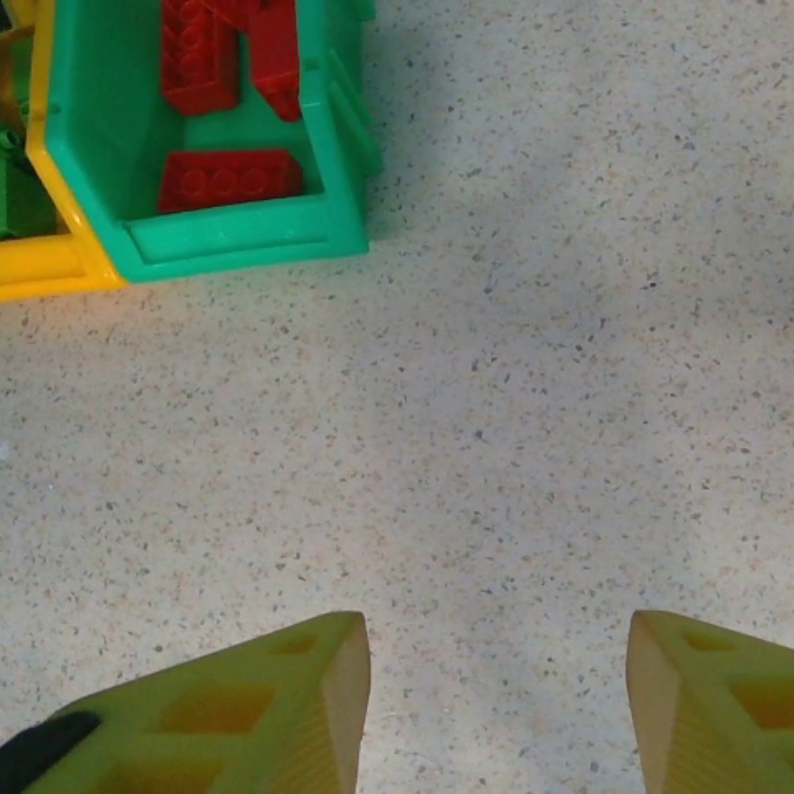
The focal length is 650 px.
Does moving the green end bin at (114,131) to the image centre require increasing its x-coordinate? Yes.
Which half of the photo should I crop off to remove the green end bin at (114,131), left or right? Left.
